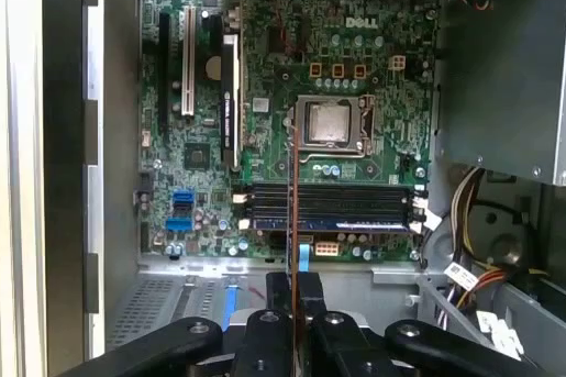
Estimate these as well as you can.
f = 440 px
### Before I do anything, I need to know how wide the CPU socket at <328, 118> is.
~51 mm

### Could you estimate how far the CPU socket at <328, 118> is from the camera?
~360 mm

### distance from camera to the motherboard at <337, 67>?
~358 mm

